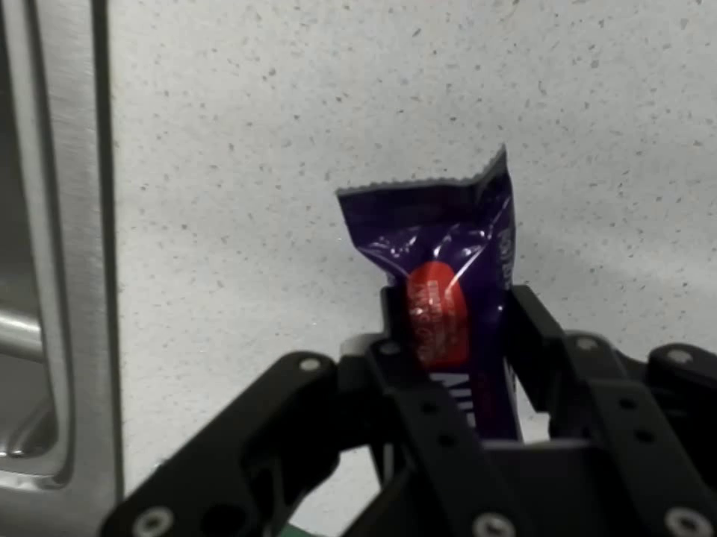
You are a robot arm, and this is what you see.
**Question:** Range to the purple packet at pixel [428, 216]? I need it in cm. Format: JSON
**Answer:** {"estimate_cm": 15.0}

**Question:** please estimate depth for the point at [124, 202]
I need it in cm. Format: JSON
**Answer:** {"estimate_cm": 28.2}

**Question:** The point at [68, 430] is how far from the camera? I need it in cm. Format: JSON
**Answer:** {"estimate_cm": 38.3}

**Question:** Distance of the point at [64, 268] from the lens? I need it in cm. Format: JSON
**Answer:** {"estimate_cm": 30.7}

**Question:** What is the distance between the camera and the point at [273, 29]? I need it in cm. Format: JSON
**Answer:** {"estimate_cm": 22.8}

